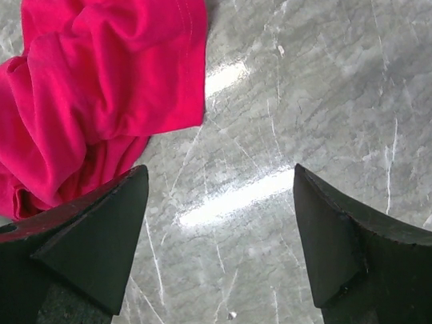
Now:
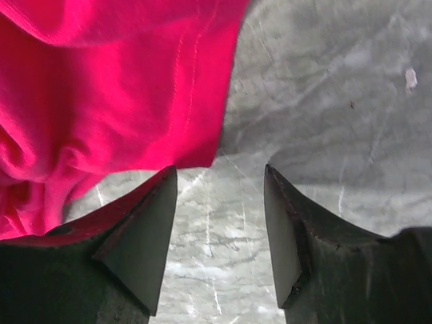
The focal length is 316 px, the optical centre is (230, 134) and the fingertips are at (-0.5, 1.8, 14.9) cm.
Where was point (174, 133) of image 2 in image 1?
[180, 105]
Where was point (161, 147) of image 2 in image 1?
[173, 115]
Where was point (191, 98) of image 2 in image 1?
[187, 83]
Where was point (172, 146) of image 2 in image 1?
[179, 114]
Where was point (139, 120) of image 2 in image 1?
[162, 96]
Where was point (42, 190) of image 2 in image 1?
[104, 154]
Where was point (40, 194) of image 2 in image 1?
[103, 157]
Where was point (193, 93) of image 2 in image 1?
[187, 79]
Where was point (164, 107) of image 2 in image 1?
[174, 89]
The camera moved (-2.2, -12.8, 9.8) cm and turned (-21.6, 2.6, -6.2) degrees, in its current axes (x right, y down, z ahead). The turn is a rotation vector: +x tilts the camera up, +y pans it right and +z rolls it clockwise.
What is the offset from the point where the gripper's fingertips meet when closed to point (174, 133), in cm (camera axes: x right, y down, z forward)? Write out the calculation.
Match in image 1: (180, 105)
Lens distortion: small
With the camera's turn undone = (180, 105) rotated by (21.6, -2.6, 6.2) degrees = (169, -34)
Disparity in y = -34 - 133 = -167 px
Pixels from centre = -34 - 134 = -168 px
Depth = (focal length · move down - pixels from centre · move ahead) / disparity = (316 · (-12.8) - (-168) · 9.8) / (-167) = (-4044.8 - (-1646.4)) / (-167) = -2398.4 / (-167) = 14.4 cm
Right of the camera = (x - centre x) · depth / focal length = (174 - 230) · 14.4 / 316 = -2.6 cm
Down from the camera = (y - centre y) · depth / focal length = (133 - 134) · 14.4 / 316 = 0.0 cm
Offset = (right, down, depth) - fingertips = (-2.6, 0.0, 14.4) - (-0.5, 1.8, 14.9) = (-2.1, -1.8, -0.5) cm
Would closing now pinch that exact spot? maybe
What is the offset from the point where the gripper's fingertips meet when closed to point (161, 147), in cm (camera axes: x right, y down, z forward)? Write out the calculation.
Match in image 1: (173, 115)
Lens distortion: small
With the camera's turn undone = (173, 115) rotated by (21.6, -2.6, 6.2) degrees = (161, -22)
Disparity in y = -22 - 147 = -169 px
Pixels from centre = -22 - 134 = -156 px
Depth = (focal length · move down - pixels from centre · move ahead) / disparity = (316 · (-12.8) - (-156) · 9.8) / (-169) = (-4044.8 - (-1528.8)) / (-169) = -2516 / (-169) = 14.9 cm
Right of the camera = (x - centre x) · depth / focal length = (161 - 230) · 14.9 / 316 = -3.3 cm
Down from the camera = (y - centre y) · depth / focal length = (147 - 134) · 14.9 / 316 = 0.6 cm
Offset = (right, down, depth) - fingertips = (-3.3, 0.6, 14.9) - (-0.5, 1.8, 14.9) = (-2.8, -1.2, 0.0) cm
Would closing now pinch that exact spot? maybe
